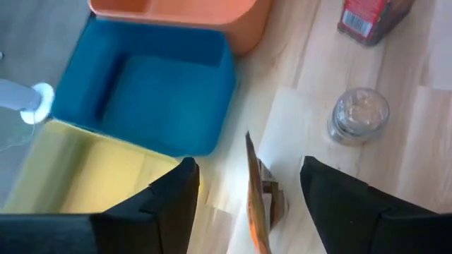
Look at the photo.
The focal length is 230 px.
Looking at the round spice container @ (358, 119) and the orange bin @ (236, 17), the one lying farther from the gripper's fingertips is the orange bin.
Vertical direction in the photo, the round spice container @ (358, 119) to the yellow bin @ (87, 169): down.
From the camera's view, relative to the round spice container @ (358, 119), the yellow bin @ (87, 169) is on the left.
